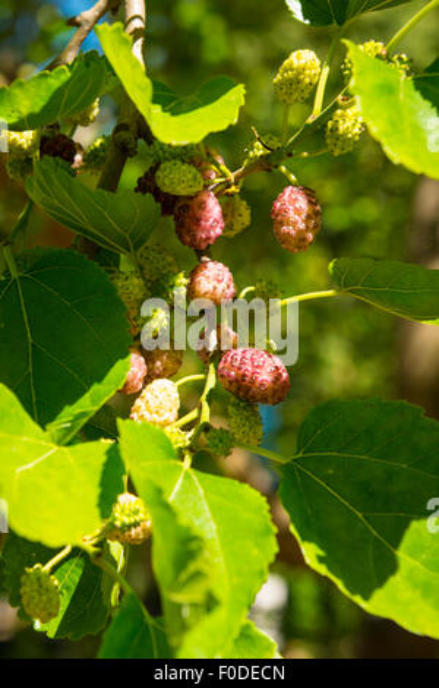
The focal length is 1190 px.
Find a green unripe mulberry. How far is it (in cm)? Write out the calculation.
Location: (40, 595)
Opposite edges: (34, 567), (46, 622)
Span in the image = √((46 − 34)² + (622 − 567)²) = 56 px
Physical span ≈ 1.7 cm
Distance = focal length × physical span ÷ span in the image = 1190 × 1.7 ÷ 56 = 36.1 cm
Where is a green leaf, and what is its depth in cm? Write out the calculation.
Location: (212, 527)
Opposite edges: (154, 428), (233, 636)
Span in the image = √((233 − 154)² + (636 − 428)²) = 222 px
Physical span ≈ 6.0 cm
Distance = focal length × physical span ÷ span in the image = 1190 × 6.0 ÷ 222 = 32.2 cm
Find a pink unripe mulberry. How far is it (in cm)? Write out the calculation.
Location: (253, 375)
Opposite edges: (220, 362), (289, 390)
Span in the image = √((289 − 220)² + (390 − 362)²) = 74 px
Physical span ≈ 2.3 cm
Distance = focal length × physical span ÷ span in the image = 1190 × 2.3 ÷ 74 = 37.0 cm
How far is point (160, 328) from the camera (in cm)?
38.2
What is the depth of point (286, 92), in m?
0.385
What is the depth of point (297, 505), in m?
0.367
